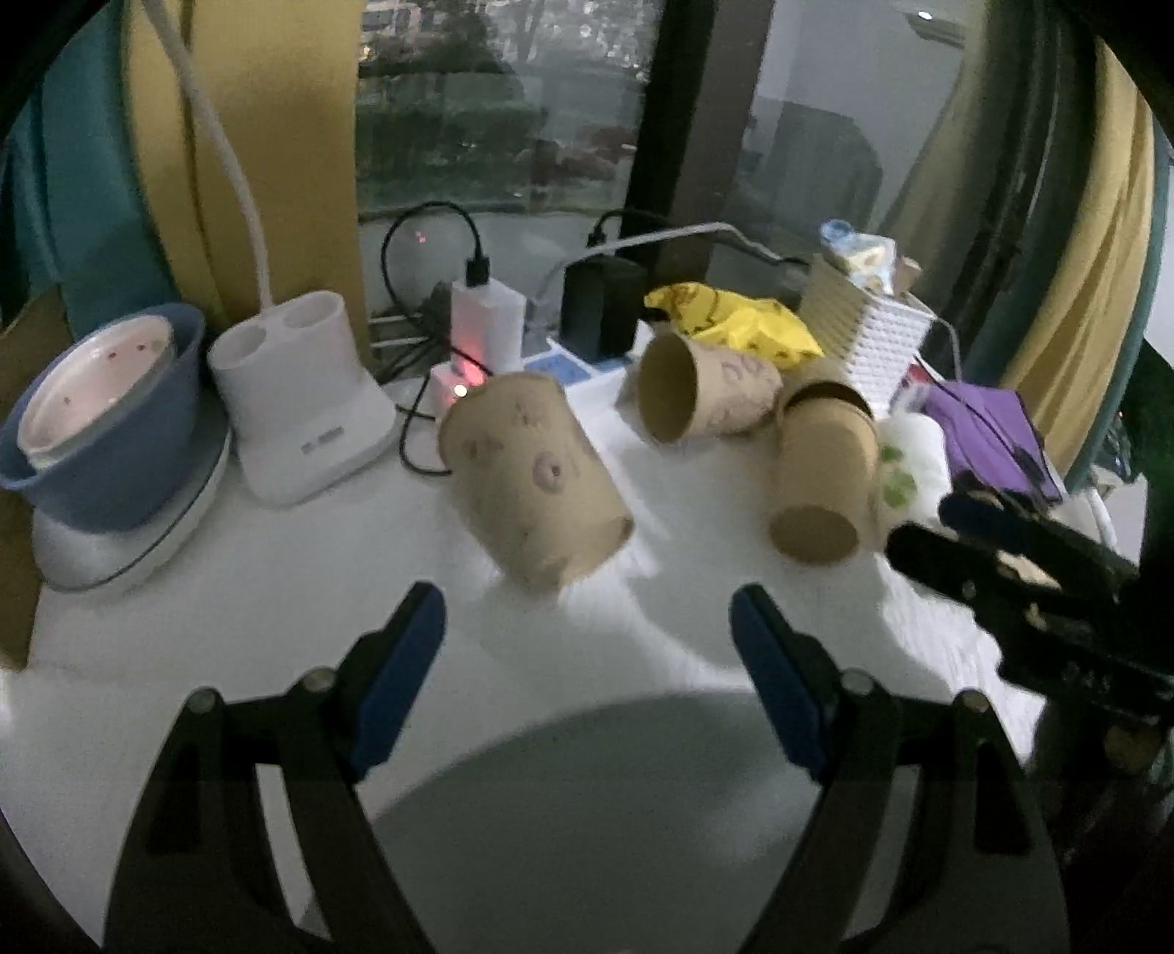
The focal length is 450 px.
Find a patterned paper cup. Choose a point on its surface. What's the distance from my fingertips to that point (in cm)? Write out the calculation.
Where the fingertips would meet: pixel (583, 592), depth ≈ 13.1 cm
Patterned paper cup: pixel (533, 481), depth ≈ 18.2 cm
Forward = object depth − fingertip depth = 18.2 − 13.1 = 5.1 cm
Right of the fingertips ≈ -2.0 cm
Down from the fingertips ≈ -3.2 cm
Straight-line distance = √(forward² + right² + down²) = √(5.1² + (-2.0)² + (-3.2)²) = 6.3 cm
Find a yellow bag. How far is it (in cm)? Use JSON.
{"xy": [742, 323], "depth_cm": 30.6}
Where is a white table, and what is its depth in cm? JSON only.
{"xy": [257, 631], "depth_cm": 15.8}
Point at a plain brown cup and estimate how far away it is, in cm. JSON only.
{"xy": [826, 470], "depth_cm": 21.8}
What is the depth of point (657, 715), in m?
0.168
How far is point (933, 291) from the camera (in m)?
0.746
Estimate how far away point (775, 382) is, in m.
0.283
